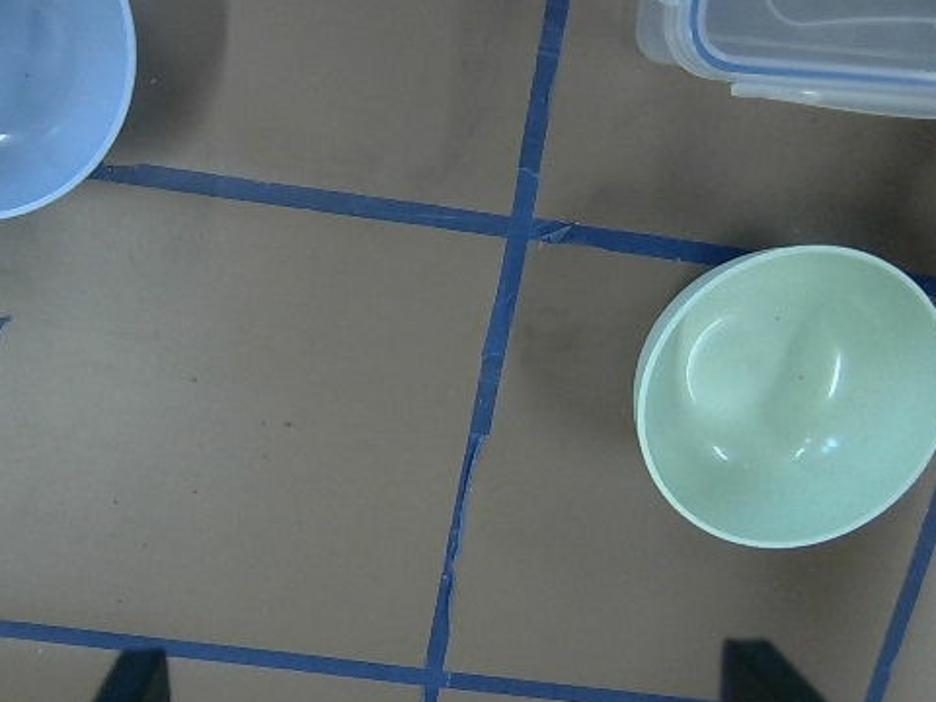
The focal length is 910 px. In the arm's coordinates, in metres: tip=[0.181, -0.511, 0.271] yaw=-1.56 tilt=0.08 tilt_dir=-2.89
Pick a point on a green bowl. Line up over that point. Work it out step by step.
Green bowl: pixel (794, 385)
Going straight down, the gripper lands at: (386, 349)
Gap right in the image ≈ 0.195 m
Gap up in the image ≈ -0.022 m
Image right, in the arm's axes = (cos(yaw), sin(yaw)) = (cos(-1.56), sin(-1.56)) = (0.011, -1.000)
Image up, in the arm's axes = (-sin(yaw), cos(yaw)) = (1.000, 0.011)
Move = gap right × image right + gap up × image up = 0.195 × (0.011, -1.000) + (-0.022) × (1.000, 0.011) = (-0.020, -0.195) m
New position = tip + move = (0.181, -0.511) + (-0.020, -0.195) = (0.161, -0.706) m
Length of the move = √((-0.020)² + (-0.195)²) = 0.196 m
Lined up to begin with (within 0.02 m)? 0.196 ≥ 0.02, so no
